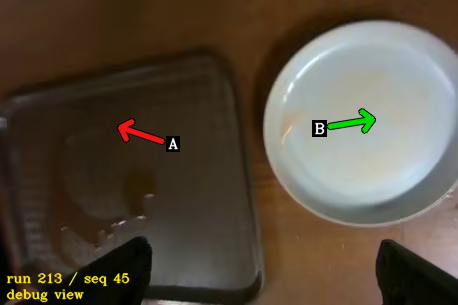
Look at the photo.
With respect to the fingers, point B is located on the right.
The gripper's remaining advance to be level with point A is 271 millimeters.
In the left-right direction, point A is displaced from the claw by 190 millimeters left.
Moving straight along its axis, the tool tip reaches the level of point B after 187 millimeters.
